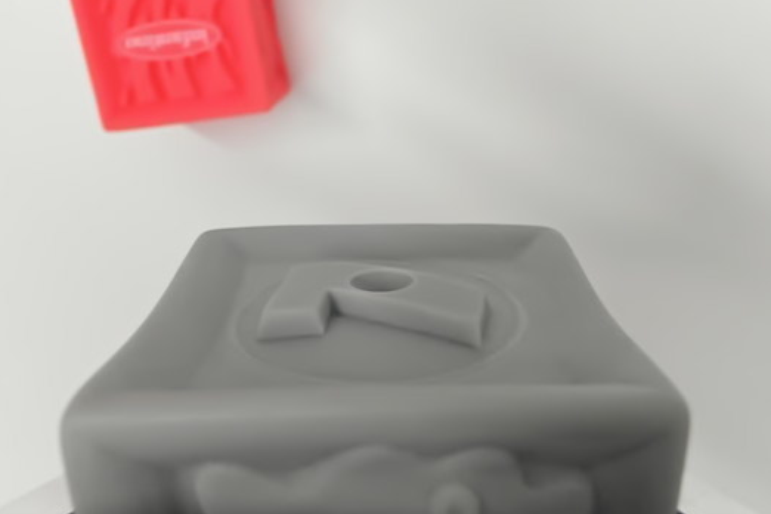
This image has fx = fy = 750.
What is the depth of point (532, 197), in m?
0.301
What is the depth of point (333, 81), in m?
0.288
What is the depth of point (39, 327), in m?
0.316
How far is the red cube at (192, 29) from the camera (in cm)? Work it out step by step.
Physical size ≈ 6.4 cm
Edges: (84, 48), (274, 16)
Apparent size = √((274 − 84)² + (48 − 16)²) = 193 px
Depth = focal length × physical size / apparent size = 750 × 6.4 / 193 = 24.9 cm
